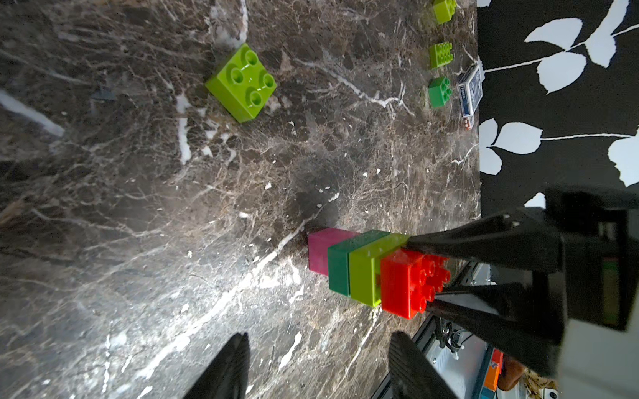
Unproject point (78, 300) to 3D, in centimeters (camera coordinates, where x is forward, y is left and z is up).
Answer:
(12.3, 11.7, -4.6)

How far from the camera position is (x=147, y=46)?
13.9cm

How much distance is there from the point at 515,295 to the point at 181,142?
0.232 metres

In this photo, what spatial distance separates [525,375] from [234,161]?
1.068 metres

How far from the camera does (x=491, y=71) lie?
65.4 cm

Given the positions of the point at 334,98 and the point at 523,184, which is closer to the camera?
the point at 334,98

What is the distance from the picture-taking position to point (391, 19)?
0.319 m

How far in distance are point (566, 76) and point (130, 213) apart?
0.821 meters

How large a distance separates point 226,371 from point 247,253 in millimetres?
119

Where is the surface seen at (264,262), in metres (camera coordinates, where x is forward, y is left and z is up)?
(0.201, 0.043, -0.046)

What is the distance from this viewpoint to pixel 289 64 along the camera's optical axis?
21.0cm

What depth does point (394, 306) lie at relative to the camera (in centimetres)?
16.1

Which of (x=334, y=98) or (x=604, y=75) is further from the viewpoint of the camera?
(x=604, y=75)

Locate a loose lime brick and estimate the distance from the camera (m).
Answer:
(241, 81), 0.154 m

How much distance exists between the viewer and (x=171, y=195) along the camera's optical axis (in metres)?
0.151

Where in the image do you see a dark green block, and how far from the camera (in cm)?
(439, 91), 40.0 cm

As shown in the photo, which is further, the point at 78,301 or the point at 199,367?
the point at 199,367

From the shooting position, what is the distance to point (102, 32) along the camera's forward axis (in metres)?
0.125

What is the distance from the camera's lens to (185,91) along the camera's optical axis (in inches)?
6.05
